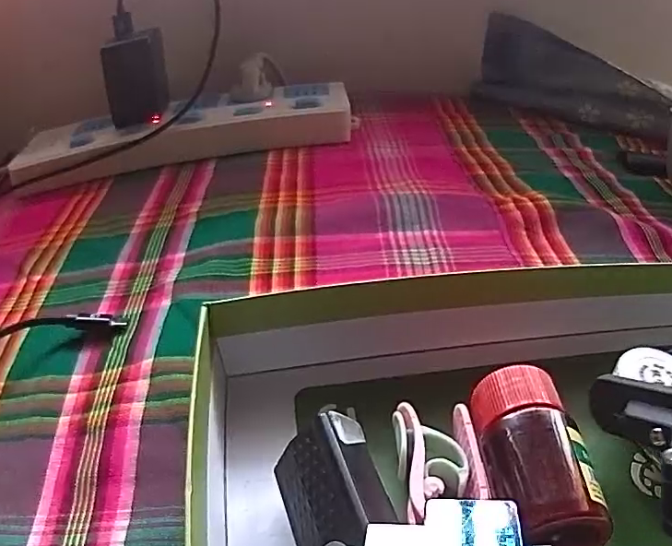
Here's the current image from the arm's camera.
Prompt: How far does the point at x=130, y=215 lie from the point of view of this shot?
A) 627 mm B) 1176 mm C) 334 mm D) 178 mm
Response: C

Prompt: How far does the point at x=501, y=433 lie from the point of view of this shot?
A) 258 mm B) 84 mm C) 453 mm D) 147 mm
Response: D

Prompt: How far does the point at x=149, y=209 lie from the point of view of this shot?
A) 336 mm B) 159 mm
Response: A

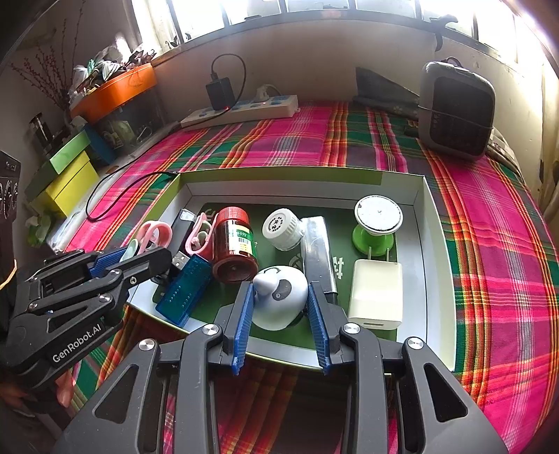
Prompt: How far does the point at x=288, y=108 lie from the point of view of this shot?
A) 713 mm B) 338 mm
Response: B

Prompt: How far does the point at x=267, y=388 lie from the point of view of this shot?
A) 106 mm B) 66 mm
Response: A

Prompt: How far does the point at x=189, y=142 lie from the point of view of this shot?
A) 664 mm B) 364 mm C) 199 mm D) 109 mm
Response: B

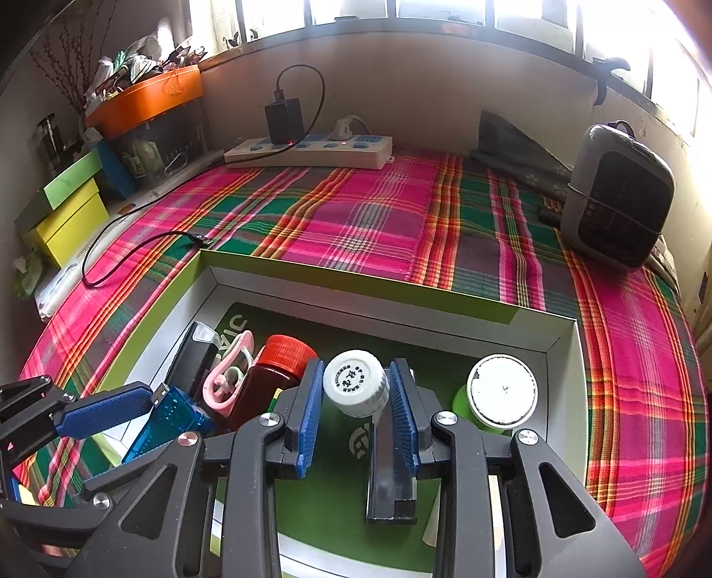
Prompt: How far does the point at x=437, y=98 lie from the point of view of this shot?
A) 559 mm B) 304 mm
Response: B

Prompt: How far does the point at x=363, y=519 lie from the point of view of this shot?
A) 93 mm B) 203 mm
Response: A

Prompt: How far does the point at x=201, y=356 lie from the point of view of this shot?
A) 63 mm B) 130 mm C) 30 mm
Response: B

